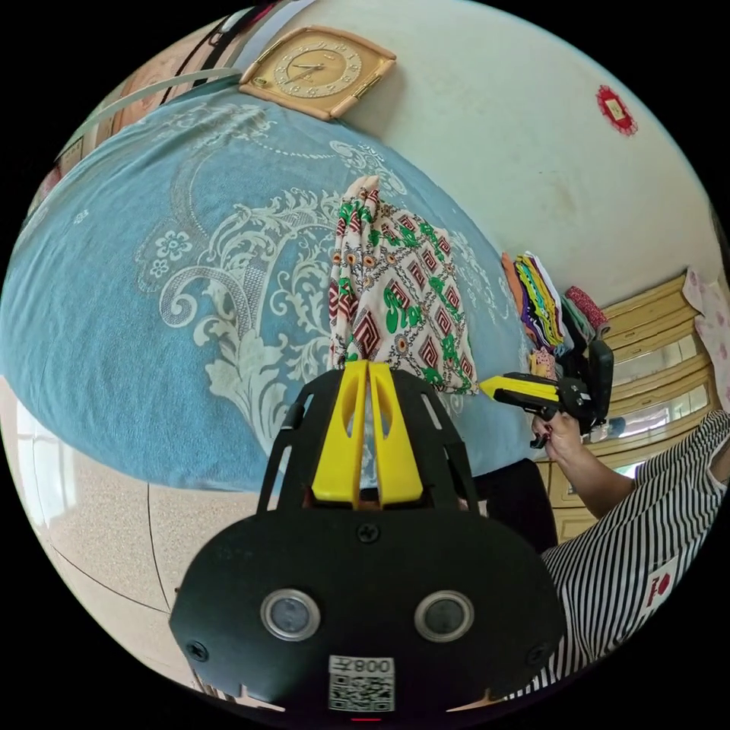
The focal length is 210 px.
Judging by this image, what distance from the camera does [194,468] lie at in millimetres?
129

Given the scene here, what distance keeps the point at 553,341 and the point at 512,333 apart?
0.51 metres

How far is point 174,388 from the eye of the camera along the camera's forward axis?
132 millimetres

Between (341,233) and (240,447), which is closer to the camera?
(240,447)

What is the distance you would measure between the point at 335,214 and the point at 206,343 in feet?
0.96

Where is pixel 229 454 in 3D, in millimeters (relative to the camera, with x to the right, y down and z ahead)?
(-111, 68, 144)

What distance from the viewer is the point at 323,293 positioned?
9.74 inches

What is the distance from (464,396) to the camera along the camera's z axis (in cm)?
37.6

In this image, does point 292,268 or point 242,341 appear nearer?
point 242,341

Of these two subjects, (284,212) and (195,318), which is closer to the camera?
(195,318)

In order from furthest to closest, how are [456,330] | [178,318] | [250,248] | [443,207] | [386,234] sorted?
1. [443,207]
2. [456,330]
3. [386,234]
4. [250,248]
5. [178,318]

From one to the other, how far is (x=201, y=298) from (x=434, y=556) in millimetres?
242

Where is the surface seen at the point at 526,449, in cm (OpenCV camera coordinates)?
(51.6, 25.3, 54.6)

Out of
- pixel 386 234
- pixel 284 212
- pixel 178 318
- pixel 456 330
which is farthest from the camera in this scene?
pixel 456 330

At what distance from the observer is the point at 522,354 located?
73.6 cm

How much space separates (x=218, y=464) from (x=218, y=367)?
0.268 ft

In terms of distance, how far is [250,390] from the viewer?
0.560 ft

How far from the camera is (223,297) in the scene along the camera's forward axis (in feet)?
0.57

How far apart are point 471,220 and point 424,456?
3.887ft

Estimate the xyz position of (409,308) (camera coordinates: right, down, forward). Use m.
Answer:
(0.062, -0.089, 0.296)

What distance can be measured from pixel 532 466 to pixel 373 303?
2.205ft

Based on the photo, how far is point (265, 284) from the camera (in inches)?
8.07

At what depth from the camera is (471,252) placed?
0.67 metres
